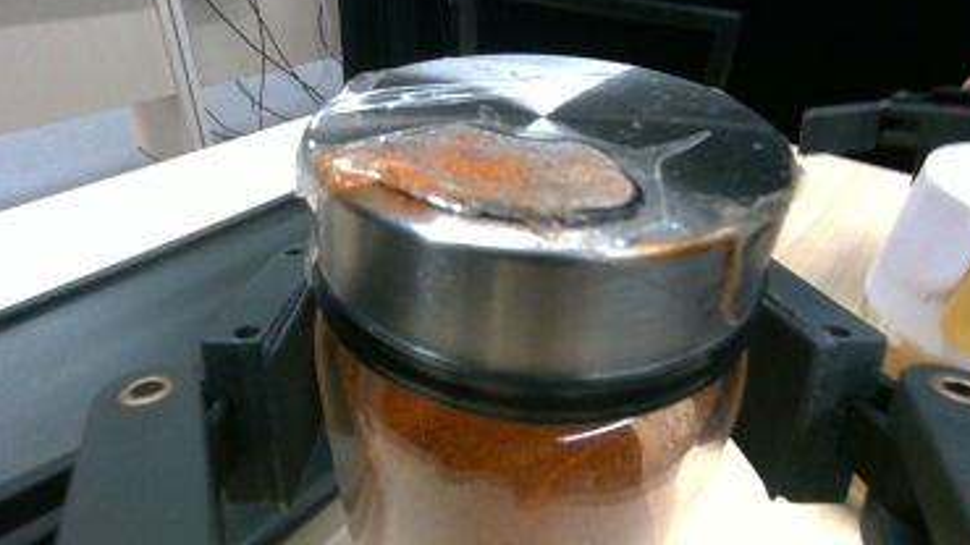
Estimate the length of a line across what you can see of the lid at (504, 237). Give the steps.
Physical size: about 5.3 cm
Edges: (315, 237), (774, 237)
Size in the image = 774 - 315 = 459 px
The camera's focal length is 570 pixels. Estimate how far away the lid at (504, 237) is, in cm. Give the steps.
Depth = focal length * physical size / size in the image = 570 * 5.3 / 459 = 6.6 cm
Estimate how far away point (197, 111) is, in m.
1.603
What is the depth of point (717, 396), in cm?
7.2
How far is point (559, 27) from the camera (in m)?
1.149
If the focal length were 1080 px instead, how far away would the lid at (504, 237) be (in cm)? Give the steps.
Depth = focal length * physical size / size in the image = 1080 * 5.3 / 459 = 12.5 cm
